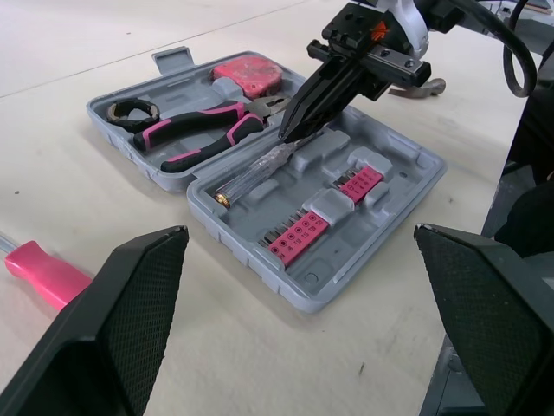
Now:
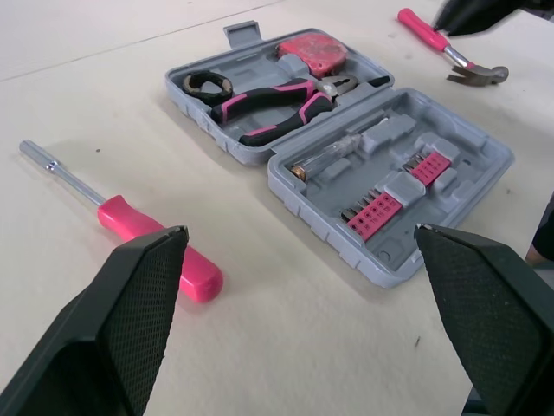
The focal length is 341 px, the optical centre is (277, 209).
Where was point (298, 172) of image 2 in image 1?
[219, 196]
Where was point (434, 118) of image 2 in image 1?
[369, 132]
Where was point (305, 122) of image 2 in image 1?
[232, 144]
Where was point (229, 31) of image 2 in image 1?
[158, 58]
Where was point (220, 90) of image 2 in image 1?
[146, 117]
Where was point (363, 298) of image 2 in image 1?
[287, 325]
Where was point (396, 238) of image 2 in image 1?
[324, 258]
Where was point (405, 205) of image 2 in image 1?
[332, 224]
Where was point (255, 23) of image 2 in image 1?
[186, 49]
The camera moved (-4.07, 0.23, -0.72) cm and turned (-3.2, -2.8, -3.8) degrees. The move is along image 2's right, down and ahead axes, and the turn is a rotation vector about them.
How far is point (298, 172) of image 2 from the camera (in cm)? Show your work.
In image 1: (219, 196)
Lens distortion: small
Without the rotation = (219, 196) rotated by (3.2, 2.8, 3.8) degrees = (237, 174)
Disparity in x = 237 − 298 = -61 px
Pixels from centre = 237 − 277 = -40 px
Depth = (focal length × move right − pixels from centre × move ahead) / disparity = (341 × (-4.07) − (-40) × (-0.72)) / (-61) = (-1387.87 − 28.8) / (-61) = -1416.67 / (-61) = 23.2 cm
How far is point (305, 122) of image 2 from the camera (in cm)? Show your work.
In image 1: (232, 144)
Lens distortion: small
Without the rotation = (232, 144) rotated by (3.2, 2.8, 3.8) degrees = (253, 122)
Disparity in x = 253 − 305 = -52 px
Pixels from centre = 253 − 277 = -24 px
Depth = (focal length × move right − pixels from centre × move ahead) / disparity = (341 × (-4.07) − (-24) × (-0.72)) / (-52) = (-1387.87 − 17.28) / (-52) = -1405.15 / (-52) = 27.0 cm
